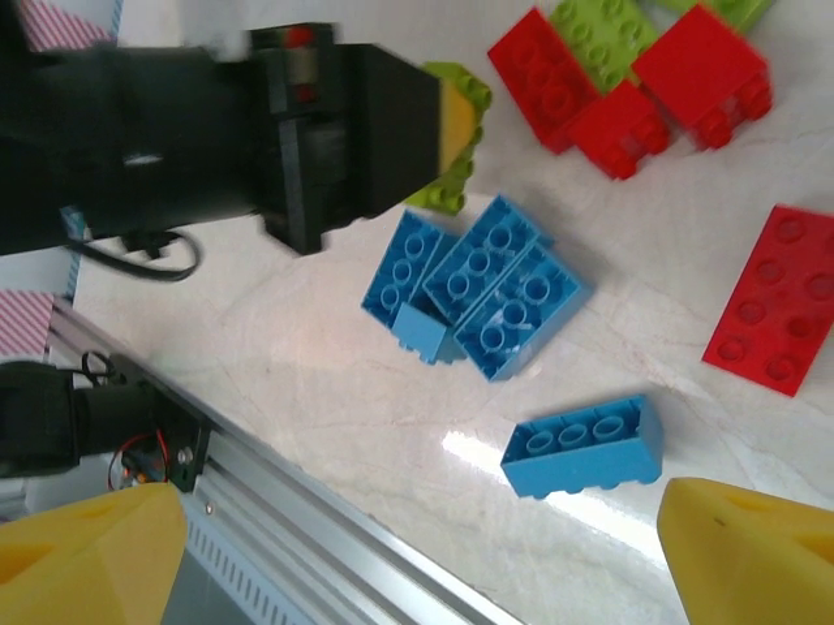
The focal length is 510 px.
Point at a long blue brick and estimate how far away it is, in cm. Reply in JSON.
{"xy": [418, 246], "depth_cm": 28.6}
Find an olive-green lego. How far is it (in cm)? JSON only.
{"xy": [606, 33], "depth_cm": 23.4}
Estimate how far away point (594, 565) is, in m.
0.234
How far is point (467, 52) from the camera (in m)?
0.294
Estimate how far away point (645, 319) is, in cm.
22.7
